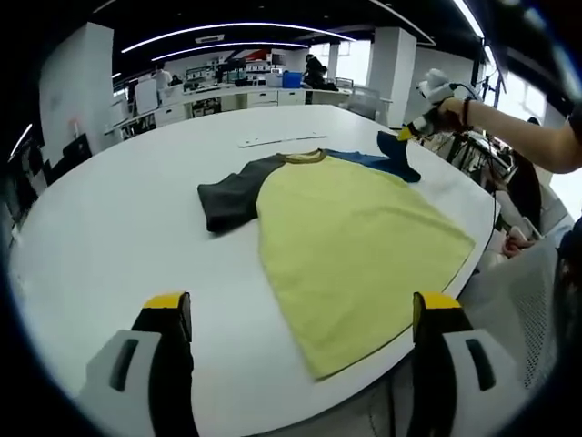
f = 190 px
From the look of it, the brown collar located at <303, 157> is 44.5 cm from the camera.
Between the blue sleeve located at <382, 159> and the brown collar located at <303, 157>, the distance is 22.0 cm.
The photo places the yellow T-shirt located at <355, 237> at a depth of 26.9 cm.
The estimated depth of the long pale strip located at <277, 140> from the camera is 54.7 cm.
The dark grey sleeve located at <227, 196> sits 29.6 cm from the camera.
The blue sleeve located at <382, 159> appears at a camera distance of 47.7 cm.
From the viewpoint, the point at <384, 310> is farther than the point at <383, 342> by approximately 2.8 cm.
